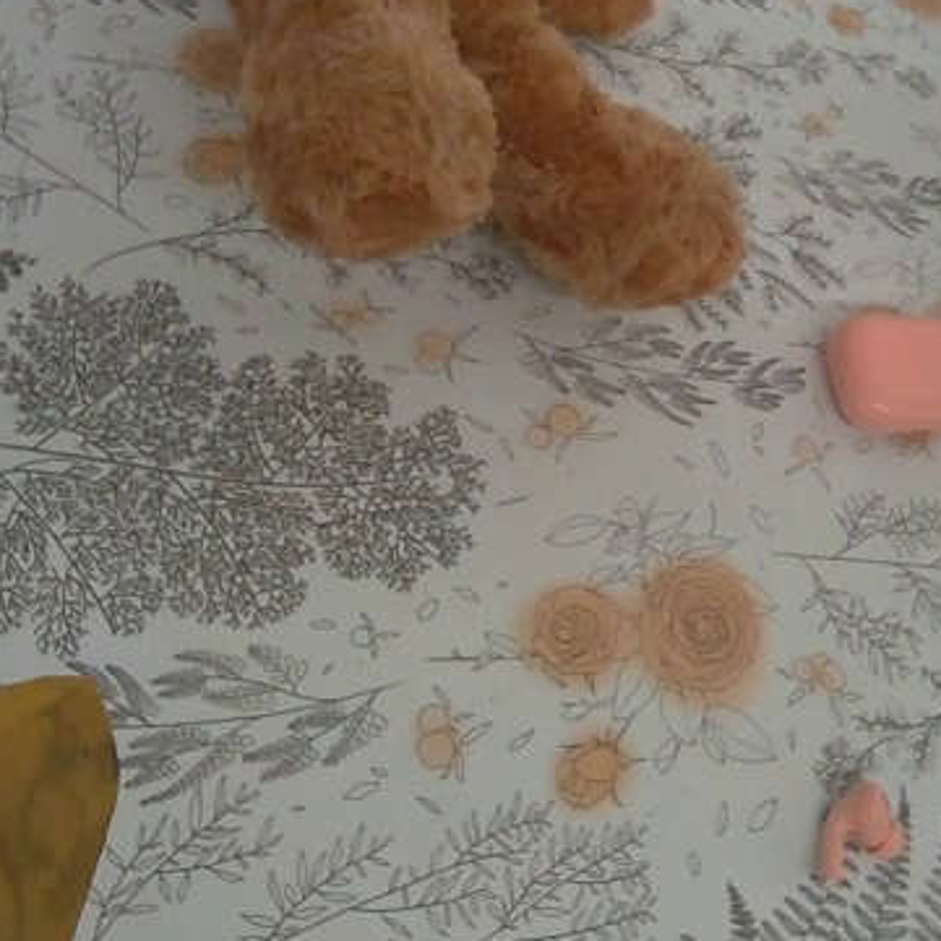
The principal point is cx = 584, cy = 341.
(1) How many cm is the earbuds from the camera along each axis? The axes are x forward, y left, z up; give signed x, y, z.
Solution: [30.6, -8.5, -13.9]
